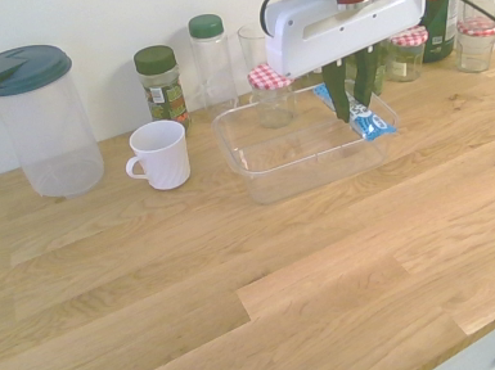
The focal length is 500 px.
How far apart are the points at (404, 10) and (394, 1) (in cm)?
2.0
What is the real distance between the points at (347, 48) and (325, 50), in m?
0.03
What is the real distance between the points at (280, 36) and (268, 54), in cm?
4.0
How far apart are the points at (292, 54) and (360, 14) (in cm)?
9.2
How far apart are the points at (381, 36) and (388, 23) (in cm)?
1.7
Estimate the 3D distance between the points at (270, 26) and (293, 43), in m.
0.03
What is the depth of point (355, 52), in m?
0.60
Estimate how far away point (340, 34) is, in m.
0.55
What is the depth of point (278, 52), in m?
0.52
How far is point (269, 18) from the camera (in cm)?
50.4
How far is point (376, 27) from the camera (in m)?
0.57
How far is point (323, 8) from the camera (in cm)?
51.5
